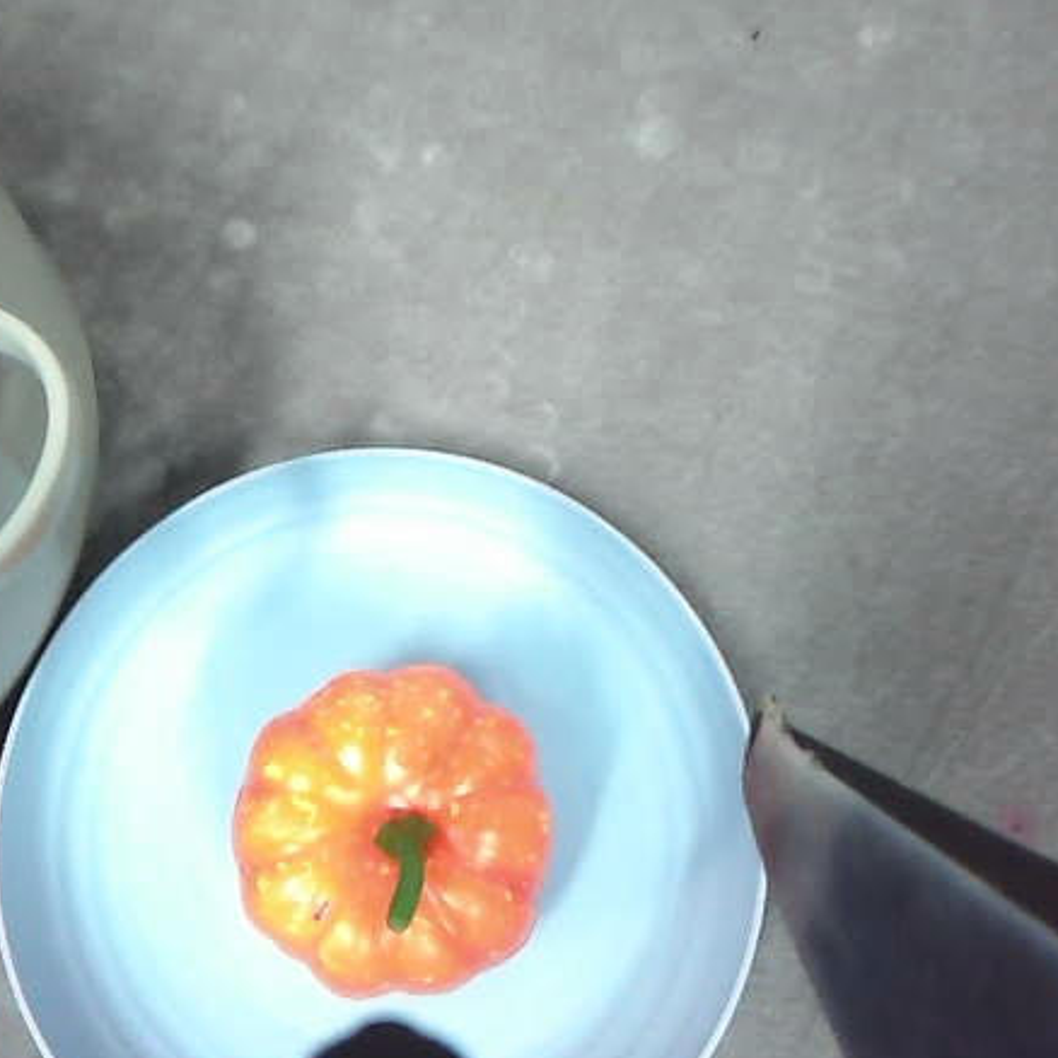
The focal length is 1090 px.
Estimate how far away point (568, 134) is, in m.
0.379
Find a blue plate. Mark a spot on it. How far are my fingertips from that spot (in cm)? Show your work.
Where the fingertips would meet: pixel (368, 740), depth ≈ 13.4 cm
Blue plate: pixel (327, 564), depth ≈ 32.7 cm
Ahead = object depth − fingertip depth = 32.7 − 13.4 = 19.3 cm
Right of the fingertips ≈ -1.3 cm
Down from the fingertips ≈ -1.6 cm
Distance = √(ahead² + right² + down²) = √(19.3² + (-1.3)² + (-1.6)²) = 19.4 cm
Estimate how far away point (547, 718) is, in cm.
31.0
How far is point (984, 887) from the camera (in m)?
0.090
